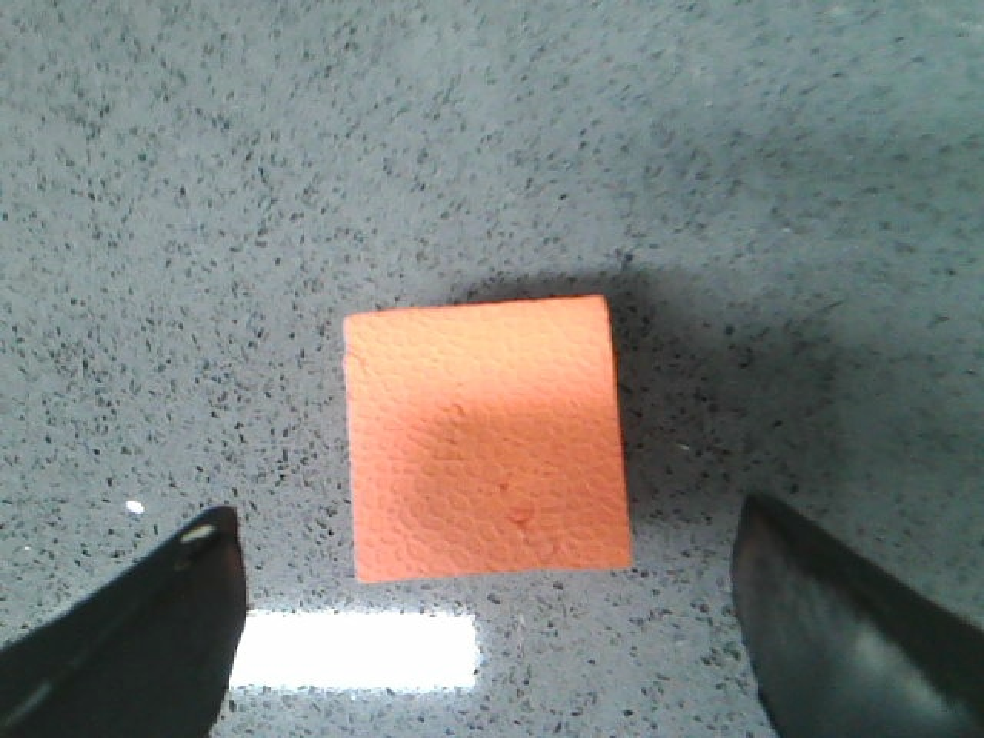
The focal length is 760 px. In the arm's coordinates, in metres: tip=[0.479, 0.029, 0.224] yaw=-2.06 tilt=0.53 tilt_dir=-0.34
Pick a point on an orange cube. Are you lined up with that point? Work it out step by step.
Orange cube: pixel (488, 438)
Where the gripper would land: (524, 535)
Offset right in the image ~ -0.006 m
Offset up in the image ~ 0.020 m
Image right, in the arm's axes = (cos(yaw), sin(yaw)) = (cos(-2.06), sin(-2.06)) = (-0.470, -0.883)
Image up, in the arm's axes = (-sin(yaw), cos(yaw)) = (0.883, -0.470)
Move = offset right * image right + offset up * image up = -0.006 * (-0.470, -0.883) + 0.020 * (0.883, -0.470) = (0.020, -0.004) m
Target = tip + move = (0.479, 0.029) + (0.020, -0.004) = (0.499, 0.025) m
Distance to move = sqrt(0.020**2 + (-0.004)**2) = 0.02040 m
Lined up (within 0.02 m)? 0.02040 >= 0.02, so no
